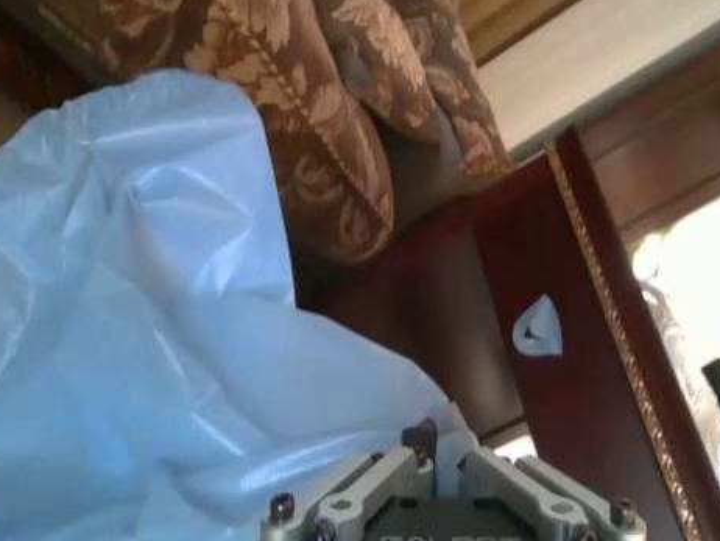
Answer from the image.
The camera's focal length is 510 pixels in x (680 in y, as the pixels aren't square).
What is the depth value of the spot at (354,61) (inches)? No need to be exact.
46 in
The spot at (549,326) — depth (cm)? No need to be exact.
60 cm
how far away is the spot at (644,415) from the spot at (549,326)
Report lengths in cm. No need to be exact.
13 cm
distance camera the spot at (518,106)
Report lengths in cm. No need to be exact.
269 cm
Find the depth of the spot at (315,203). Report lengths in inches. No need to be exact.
42 in
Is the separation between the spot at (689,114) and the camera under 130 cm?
Nope
